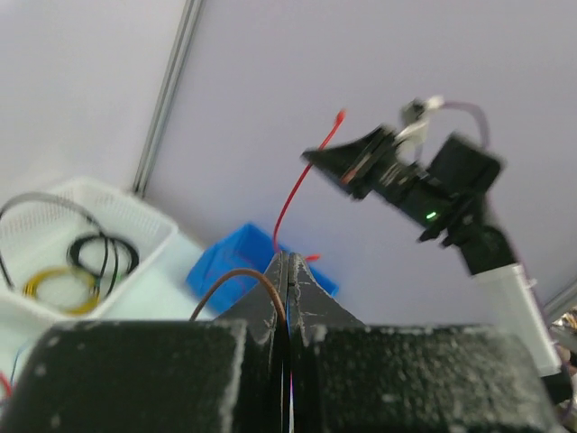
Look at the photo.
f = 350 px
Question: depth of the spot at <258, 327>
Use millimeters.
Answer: 73

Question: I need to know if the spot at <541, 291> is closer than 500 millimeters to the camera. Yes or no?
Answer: No

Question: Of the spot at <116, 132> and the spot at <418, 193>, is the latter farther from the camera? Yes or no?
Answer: No

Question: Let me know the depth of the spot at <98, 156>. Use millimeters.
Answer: 863

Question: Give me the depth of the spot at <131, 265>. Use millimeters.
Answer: 792

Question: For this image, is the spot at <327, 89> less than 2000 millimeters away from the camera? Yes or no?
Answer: Yes

